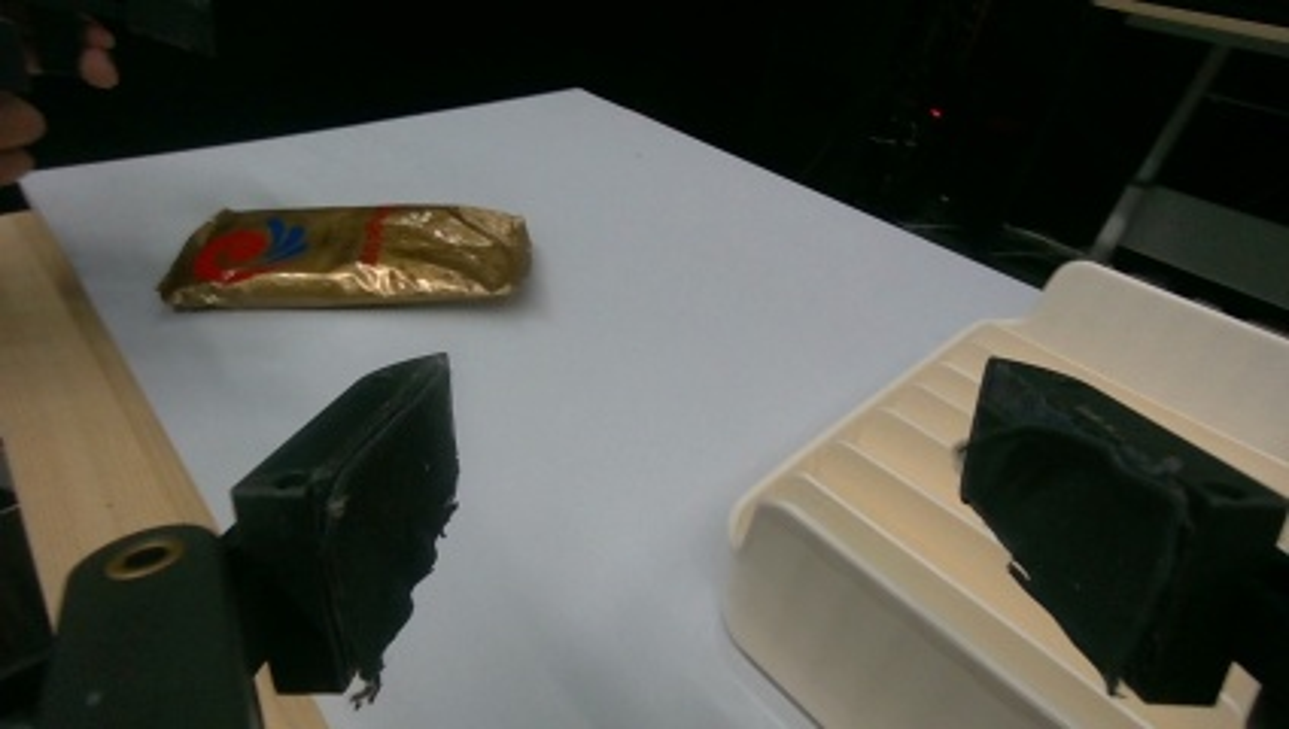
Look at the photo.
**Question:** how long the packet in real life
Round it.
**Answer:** 20 cm.

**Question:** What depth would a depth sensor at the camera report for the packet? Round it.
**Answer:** 38 cm.

